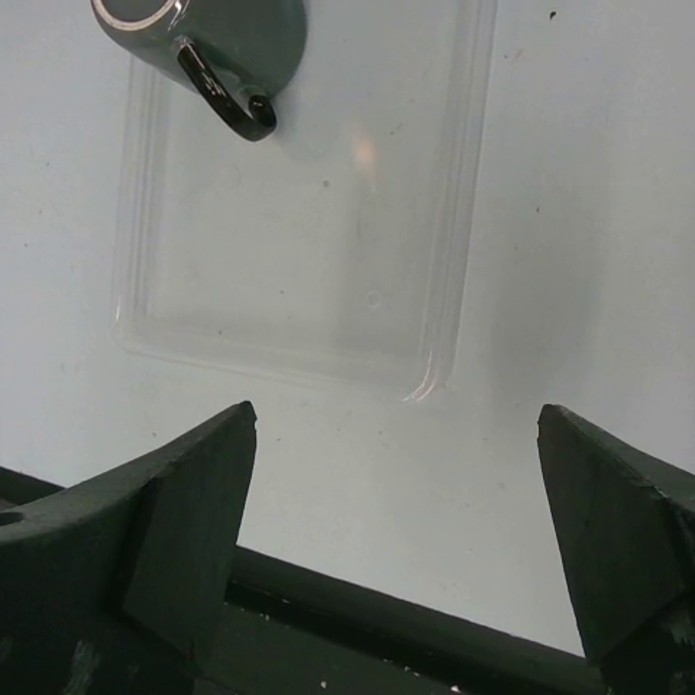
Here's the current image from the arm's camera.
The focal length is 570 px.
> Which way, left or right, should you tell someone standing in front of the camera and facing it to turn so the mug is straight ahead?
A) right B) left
A
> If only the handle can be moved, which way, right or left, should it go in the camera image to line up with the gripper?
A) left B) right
B
